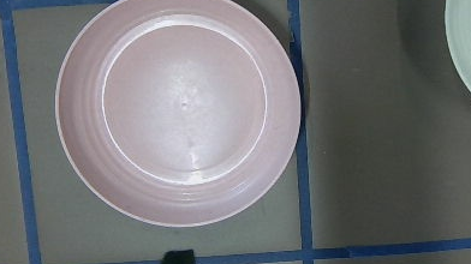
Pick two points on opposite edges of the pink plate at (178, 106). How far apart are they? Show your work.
Physical size ~ 20.6 cm
Edges: (55, 97), (299, 117)
Size in the image = sqrt((299 - 55)**2 + (117 - 97)**2) = 245 px
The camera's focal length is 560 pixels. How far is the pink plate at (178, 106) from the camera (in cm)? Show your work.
Depth = focal length * physical size / size in the image = 560 * 20.6 / 245 = 47.1 cm
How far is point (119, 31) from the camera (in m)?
0.478
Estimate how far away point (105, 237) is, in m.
0.502
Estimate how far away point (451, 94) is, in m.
0.493
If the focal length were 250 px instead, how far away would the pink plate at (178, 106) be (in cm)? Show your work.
Depth = focal length * physical size / size in the image = 250 * 20.6 / 245 = 21.0 cm
